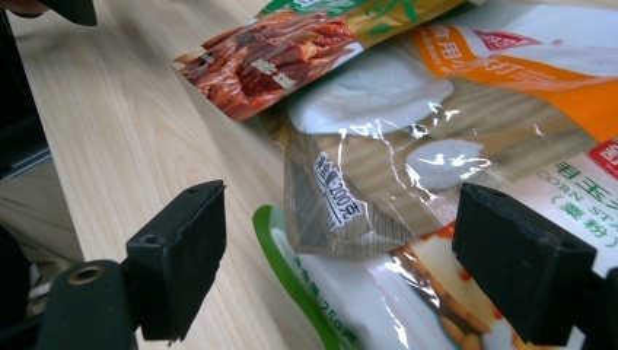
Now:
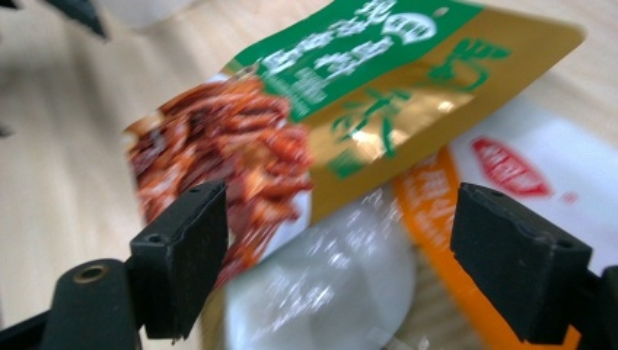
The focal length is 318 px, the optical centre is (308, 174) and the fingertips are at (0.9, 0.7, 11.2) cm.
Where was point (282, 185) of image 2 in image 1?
[331, 46]
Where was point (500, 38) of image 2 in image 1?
out of view
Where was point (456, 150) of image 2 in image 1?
[463, 33]
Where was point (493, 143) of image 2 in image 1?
[490, 32]
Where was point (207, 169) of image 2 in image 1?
[263, 54]
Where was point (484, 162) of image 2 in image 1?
[486, 42]
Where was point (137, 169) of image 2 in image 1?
[190, 78]
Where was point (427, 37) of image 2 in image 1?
out of view
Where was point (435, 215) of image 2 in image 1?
[454, 66]
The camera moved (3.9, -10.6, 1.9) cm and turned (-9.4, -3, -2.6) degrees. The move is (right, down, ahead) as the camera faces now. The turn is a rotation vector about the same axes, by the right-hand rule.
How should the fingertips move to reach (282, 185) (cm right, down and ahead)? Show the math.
In image 1: (331, 46)
Lens distortion: small
Without the rotation = (331, 46) rotated by (9.4, 3, 2.6) degrees = (358, -19)
Parallax in y = -19 - 185 = -204 px
Pixels from centre = -19 - 174 = -193 px
Depth = (focal length × move down - pixels from centre × move ahead) / parallax = (318 × (-10.6) - (-193) × 1.9) / (-204) = (-3370.8 - (-366.7)) / (-204) = -3004.1 / (-204) = 14.7 cm
Right of the camera = (x - centre x) × depth / focal length = (282 - 308) × 14.7 / 318 = -1.2 cm
Down from the camera = (y - centre y) × depth / focal length = (185 - 174) × 14.7 / 318 = 0.5 cm
From the fingertips = (right, down, depth) - fingertips = (-1.2, 0.5, 14.7) - (0.9, 0.7, 11.2) = (-2.1, -0.2, 3.5) cm
Between the fingers? no
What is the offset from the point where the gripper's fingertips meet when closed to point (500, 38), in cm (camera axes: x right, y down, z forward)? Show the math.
In image 1: out of view, so can't triangulate
Depth ≈ 16.7 cm
Right of the camera = (x - centre x) × depth / focal length = (500 - 308) × 16.7 / 318 = 10.1 cm
Down from the camera = (y - centre y) × depth / focal length = (38 - 174) × 16.7 / 318 = -7.1 cm
From the fingertips = (right, down, depth) - fingertips = (10.1, -7.1, 16.7) - (0.9, 0.7, 11.2) = (9.2, -7.8, 5.5) cm
Between the fingers? no
